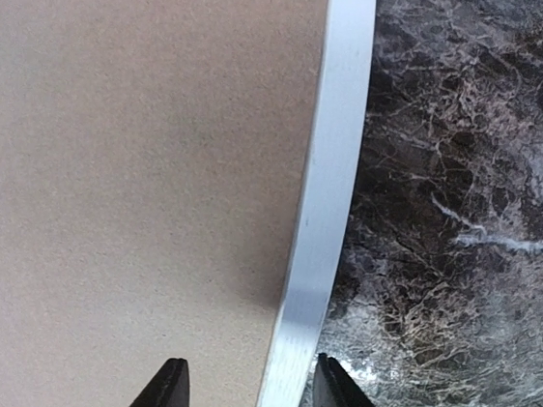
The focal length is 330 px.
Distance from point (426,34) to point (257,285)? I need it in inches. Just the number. 4.5
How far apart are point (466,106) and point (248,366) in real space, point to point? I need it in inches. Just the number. 5.2
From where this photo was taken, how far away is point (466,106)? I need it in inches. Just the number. 4.1
